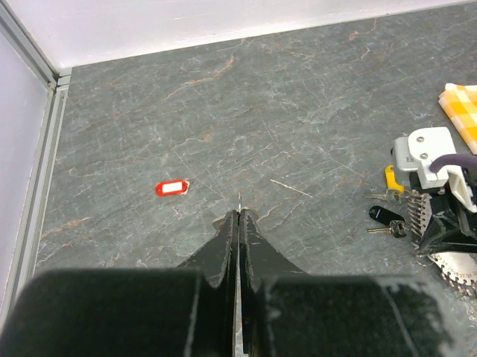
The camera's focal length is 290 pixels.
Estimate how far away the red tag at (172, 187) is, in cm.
44.8
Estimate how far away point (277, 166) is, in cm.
45.9
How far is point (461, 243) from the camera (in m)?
0.312
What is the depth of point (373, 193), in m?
0.425
